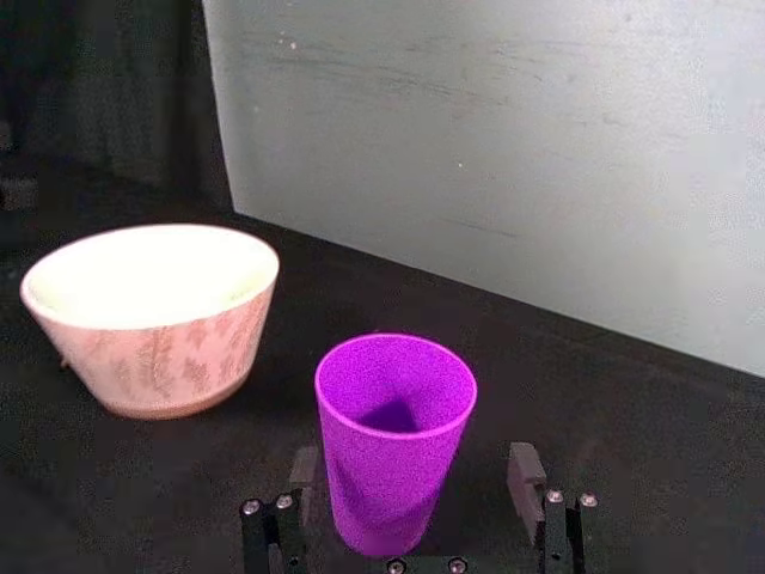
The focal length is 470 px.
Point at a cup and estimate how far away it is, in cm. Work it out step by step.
Position in the image: (397, 395)
Edges: (339, 532), (415, 336)
Size in pixels = sqrt((415 - 339)^2 + (532 - 336)^2) = 210 px
True size ≈ 9.5 cm
Distance = focal length * true size / size in pixels = 470 * 9.5 / 210 = 21.3 cm
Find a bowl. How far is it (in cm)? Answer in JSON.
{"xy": [152, 310], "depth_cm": 32.8}
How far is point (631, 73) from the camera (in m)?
0.57
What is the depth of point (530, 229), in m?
0.71
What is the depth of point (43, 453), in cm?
24.8
